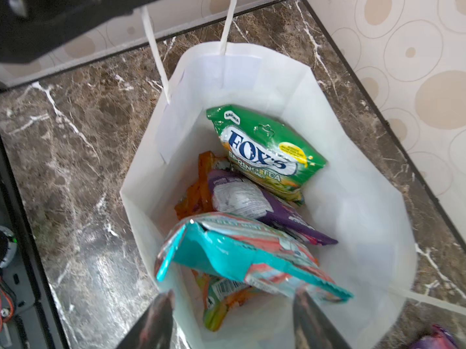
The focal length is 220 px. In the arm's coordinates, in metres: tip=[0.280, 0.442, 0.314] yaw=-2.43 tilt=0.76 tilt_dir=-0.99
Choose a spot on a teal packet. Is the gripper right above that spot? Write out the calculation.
Teal packet: at (241, 255)
Going straight down, the gripper lands at: (207, 260)
Error right in the picture ≈ 0.010 m
Error up in the picture ≈ 0.016 m
Picture right, in the arm's axes = (cos(yaw), sin(yaw)) = (cos(-2.43), sin(-2.43)) = (-0.757, -0.653)
Picture up, in the arm's axes = (-sin(yaw), cos(yaw)) = (0.653, -0.757)
Move = error right · picture right + error up · picture up = 0.010 · (-0.757, -0.653) + 0.016 · (0.653, -0.757) = (0.003, -0.019) m
New position = tip + move = (0.280, 0.442) + (0.003, -0.019) = (0.283, 0.423) m
Length of the move = √(0.003² + (-0.019)²) = 0.019 m
Lined up (within 0.02 m)? 0.019 < 0.02, so yes
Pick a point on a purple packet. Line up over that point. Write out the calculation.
Purple packet: at (257, 201)
Going straight down, the gripper lands at: (207, 260)
Error right in the picture ≈ 0.044 m
Error up in the picture ≈ 0.064 m
Picture right, in the arm's axes = (cos(yaw), sin(yaw)) = (cos(-2.43), sin(-2.43)) = (-0.757, -0.653)
Picture up, in the arm's axes = (-sin(yaw), cos(yaw)) = (0.653, -0.757)
Move = error right · picture right + error up · picture up = 0.044 · (-0.757, -0.653) + 0.064 · (0.653, -0.757) = (0.008, -0.077) m
New position = tip + move = (0.280, 0.442) + (0.008, -0.077) = (0.288, 0.365) m
Length of the move = √(0.008² + (-0.077)²) = 0.077 m
Lined up before moving (within 0.02 m)? 0.077 ≥ 0.02, so no
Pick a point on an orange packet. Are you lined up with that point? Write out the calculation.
Orange packet: at (197, 190)
Going straight down, the gripper lands at: (207, 260)
Error right in the picture ≈ -0.022 m
Error up in the picture ≈ 0.102 m
Picture right, in the arm's axes = (cos(yaw), sin(yaw)) = (cos(-2.43), sin(-2.43)) = (-0.757, -0.653)
Picture up, in the arm's axes = (-sin(yaw), cos(yaw)) = (0.653, -0.757)
Move = error right · picture right + error up · picture up = -0.022 · (-0.757, -0.653) + 0.102 · (0.653, -0.757) = (0.083, -0.063) m
New position = tip + move = (0.280, 0.442) + (0.083, -0.063) = (0.363, 0.379) m
Length of the move = √(0.083² + (-0.063)²) = 0.104 m
Lined up (within 0.02 m)? 0.104 ≥ 0.02, so no
